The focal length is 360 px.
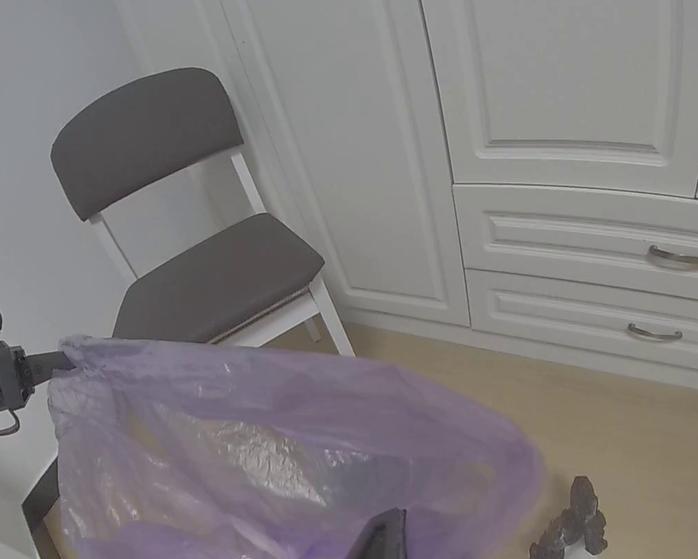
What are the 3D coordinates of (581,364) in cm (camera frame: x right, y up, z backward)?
(52.8, -18.5, -69.7)

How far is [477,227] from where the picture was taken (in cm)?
64.3

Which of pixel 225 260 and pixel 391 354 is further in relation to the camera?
pixel 391 354

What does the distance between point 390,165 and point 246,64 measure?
1.230ft

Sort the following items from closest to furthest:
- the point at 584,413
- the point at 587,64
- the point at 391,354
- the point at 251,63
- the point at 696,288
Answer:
the point at 587,64, the point at 696,288, the point at 584,413, the point at 251,63, the point at 391,354

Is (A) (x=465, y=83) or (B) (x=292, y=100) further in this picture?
(B) (x=292, y=100)

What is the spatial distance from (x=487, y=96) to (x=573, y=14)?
17.3 cm

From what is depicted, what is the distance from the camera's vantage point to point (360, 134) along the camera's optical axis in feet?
2.185

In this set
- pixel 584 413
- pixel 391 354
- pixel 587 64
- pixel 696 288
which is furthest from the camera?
pixel 391 354

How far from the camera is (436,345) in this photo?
3.002 feet

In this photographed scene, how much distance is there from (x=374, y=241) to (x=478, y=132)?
1.152 ft

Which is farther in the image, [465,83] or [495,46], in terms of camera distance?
[465,83]

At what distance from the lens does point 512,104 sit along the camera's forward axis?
483 mm

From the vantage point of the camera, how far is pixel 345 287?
98.8cm

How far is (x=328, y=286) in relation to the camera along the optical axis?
3.379 ft

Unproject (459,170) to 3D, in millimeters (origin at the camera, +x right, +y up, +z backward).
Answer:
(187, 193, -599)

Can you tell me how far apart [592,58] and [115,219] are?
1.269 metres

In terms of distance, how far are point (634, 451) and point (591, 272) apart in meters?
0.367

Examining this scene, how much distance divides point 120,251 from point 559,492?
1034 millimetres

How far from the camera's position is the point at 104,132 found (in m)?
0.645

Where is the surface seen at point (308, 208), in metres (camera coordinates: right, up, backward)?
(-0.098, 0.171, -0.869)

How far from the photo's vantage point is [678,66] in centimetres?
31.3

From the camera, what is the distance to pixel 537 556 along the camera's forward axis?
15.34 inches
